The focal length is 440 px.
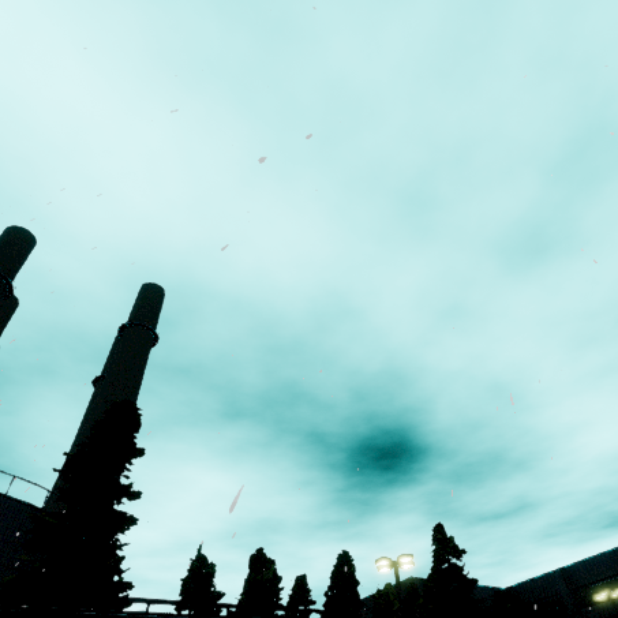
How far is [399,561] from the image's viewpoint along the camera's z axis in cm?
2264

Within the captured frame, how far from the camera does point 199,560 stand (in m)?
41.8

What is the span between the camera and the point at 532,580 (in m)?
46.4

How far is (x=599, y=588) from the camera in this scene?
4035 cm

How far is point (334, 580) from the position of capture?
3510 cm

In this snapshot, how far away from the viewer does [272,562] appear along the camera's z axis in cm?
3902
